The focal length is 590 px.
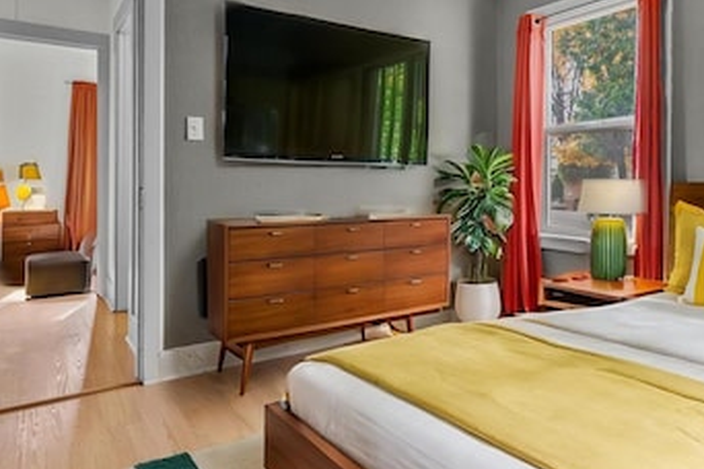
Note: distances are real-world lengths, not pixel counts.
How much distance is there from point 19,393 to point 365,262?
1.79m

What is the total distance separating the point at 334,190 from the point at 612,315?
2062mm

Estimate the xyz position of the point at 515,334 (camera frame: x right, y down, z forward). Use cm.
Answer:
(59, 35, 205)

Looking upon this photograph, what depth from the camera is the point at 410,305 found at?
365 centimetres

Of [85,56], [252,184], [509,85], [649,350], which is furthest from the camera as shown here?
[85,56]

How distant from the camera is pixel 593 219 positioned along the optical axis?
3388 millimetres

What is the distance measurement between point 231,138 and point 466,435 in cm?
251

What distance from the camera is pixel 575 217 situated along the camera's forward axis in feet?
12.8

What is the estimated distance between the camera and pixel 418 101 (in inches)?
158

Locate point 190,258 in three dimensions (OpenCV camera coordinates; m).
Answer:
(-0.85, 0.11, 3.48)

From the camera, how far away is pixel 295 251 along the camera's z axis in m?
3.25

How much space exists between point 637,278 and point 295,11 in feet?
8.44

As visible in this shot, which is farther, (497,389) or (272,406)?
(272,406)

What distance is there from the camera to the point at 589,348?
6.00ft

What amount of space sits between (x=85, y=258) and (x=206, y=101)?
9.87ft

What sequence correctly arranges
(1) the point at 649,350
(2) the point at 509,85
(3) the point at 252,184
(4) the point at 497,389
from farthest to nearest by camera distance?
(2) the point at 509,85
(3) the point at 252,184
(1) the point at 649,350
(4) the point at 497,389

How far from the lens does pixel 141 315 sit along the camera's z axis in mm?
3420

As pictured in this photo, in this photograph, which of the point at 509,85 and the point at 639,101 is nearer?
the point at 639,101

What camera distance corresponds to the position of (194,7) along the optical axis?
3.33 metres

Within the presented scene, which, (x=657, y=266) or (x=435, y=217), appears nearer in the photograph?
(x=657, y=266)

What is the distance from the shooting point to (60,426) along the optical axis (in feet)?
9.55

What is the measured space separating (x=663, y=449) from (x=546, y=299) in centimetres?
223

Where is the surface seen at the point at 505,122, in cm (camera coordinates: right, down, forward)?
(119, -87, 434)
